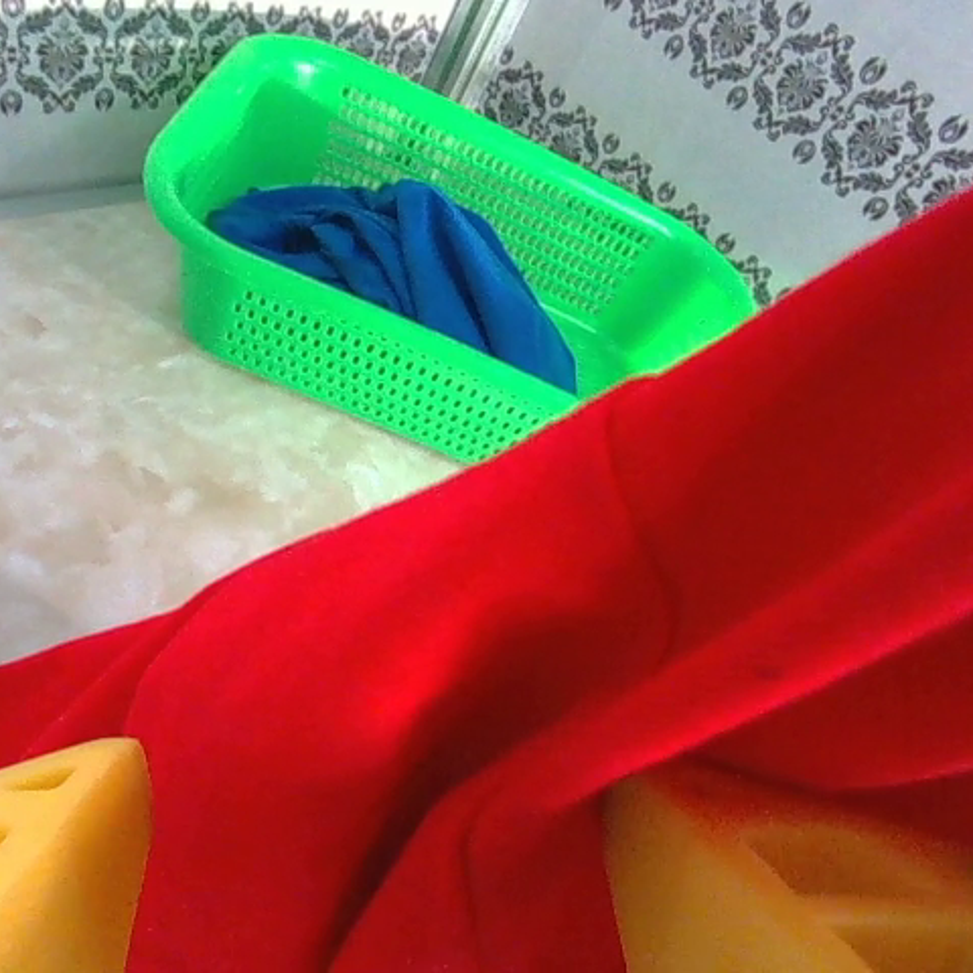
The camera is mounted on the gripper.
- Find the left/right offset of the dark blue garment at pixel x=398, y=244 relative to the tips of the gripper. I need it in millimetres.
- From here, 13 millimetres right.
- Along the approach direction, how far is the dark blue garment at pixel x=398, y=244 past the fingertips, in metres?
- Something like 0.409 metres.
